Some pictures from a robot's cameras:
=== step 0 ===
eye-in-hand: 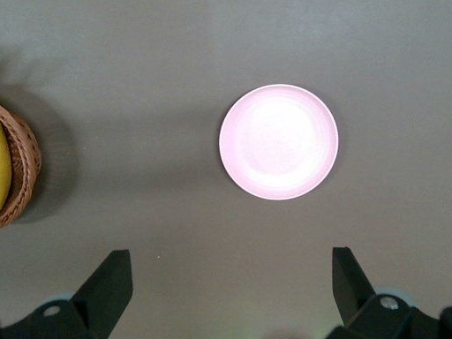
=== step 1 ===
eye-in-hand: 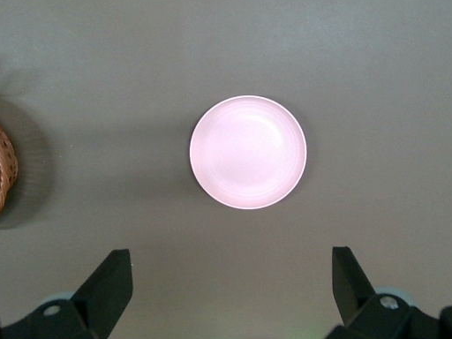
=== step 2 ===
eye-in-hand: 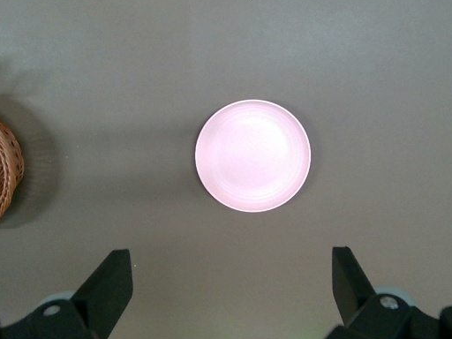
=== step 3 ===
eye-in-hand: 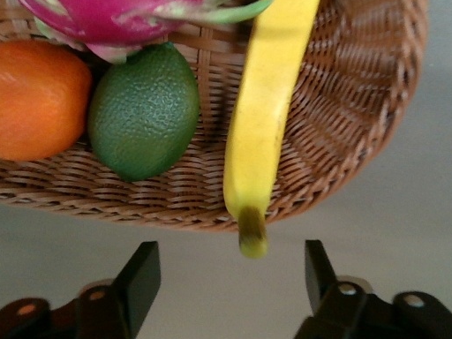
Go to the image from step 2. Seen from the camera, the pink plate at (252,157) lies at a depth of 59.9cm.
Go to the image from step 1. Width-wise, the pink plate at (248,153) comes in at 19.9cm.
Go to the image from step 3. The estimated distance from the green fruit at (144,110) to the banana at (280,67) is 8.2cm.
